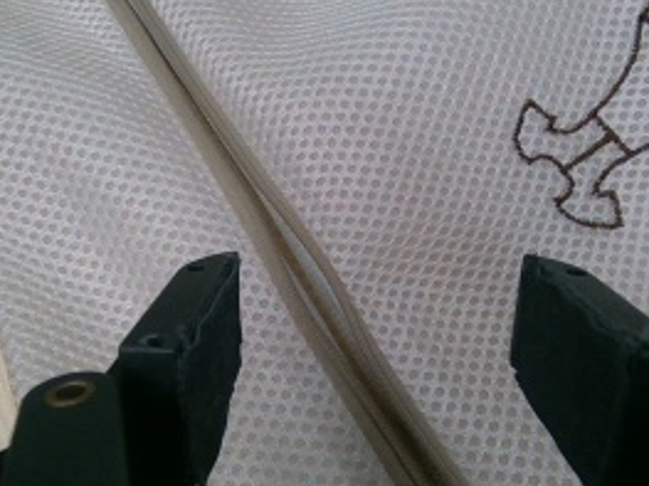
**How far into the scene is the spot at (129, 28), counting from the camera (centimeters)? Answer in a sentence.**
That's 19.0 centimeters.

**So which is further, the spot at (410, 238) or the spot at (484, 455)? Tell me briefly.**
The spot at (410, 238), I'd say.

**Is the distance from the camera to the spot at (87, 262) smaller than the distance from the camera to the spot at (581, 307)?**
no

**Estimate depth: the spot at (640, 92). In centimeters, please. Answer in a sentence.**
It's about 16.2 centimeters away.

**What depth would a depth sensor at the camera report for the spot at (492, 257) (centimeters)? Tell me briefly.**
15.3 centimeters.

